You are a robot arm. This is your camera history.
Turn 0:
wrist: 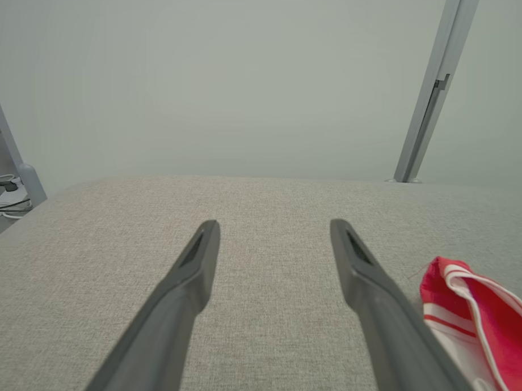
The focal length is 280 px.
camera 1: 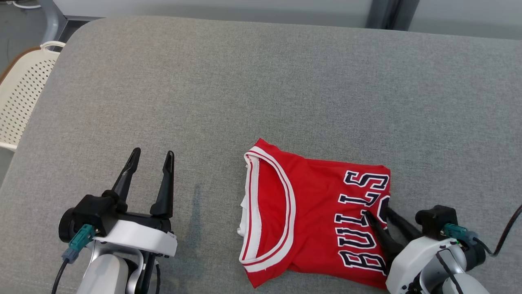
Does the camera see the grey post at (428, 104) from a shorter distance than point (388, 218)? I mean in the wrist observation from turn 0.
no

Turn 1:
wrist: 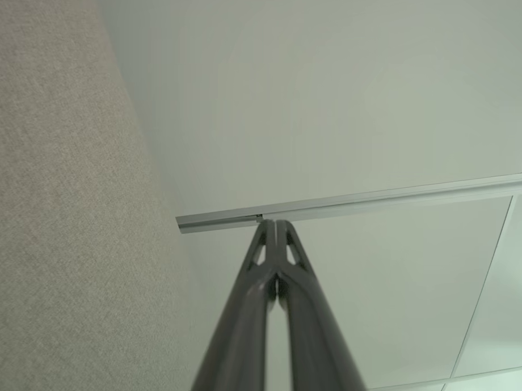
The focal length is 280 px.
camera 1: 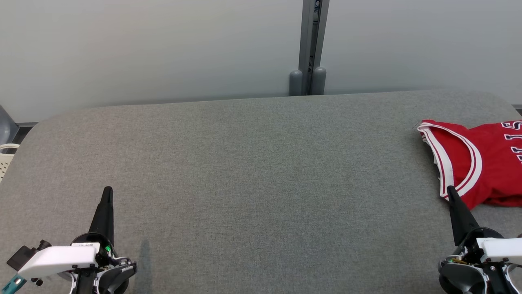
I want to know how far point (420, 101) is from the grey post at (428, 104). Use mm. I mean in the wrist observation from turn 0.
28

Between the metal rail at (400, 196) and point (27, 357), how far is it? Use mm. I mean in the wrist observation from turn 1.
822

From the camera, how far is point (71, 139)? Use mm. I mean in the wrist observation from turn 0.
717

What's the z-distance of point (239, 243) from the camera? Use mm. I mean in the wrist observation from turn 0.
276

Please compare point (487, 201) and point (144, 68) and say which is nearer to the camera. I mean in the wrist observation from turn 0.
point (487, 201)

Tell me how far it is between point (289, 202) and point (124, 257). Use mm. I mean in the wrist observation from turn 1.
552

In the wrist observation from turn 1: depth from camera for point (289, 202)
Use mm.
790

